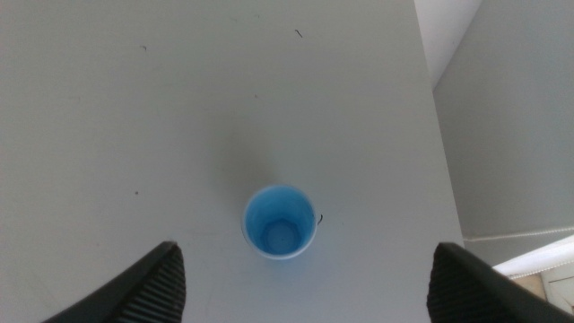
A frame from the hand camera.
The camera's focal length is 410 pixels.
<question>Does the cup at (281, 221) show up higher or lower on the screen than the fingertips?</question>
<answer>The cup at (281, 221) is higher in the picture.</answer>
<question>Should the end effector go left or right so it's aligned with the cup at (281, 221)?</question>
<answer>Looks like left.</answer>
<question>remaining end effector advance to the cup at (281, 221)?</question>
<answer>Roughly 11.9 inches ahead of the tips.</answer>
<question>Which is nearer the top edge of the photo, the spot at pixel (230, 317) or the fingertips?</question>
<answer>The fingertips are closer to the top edge than the spot at pixel (230, 317).</answer>
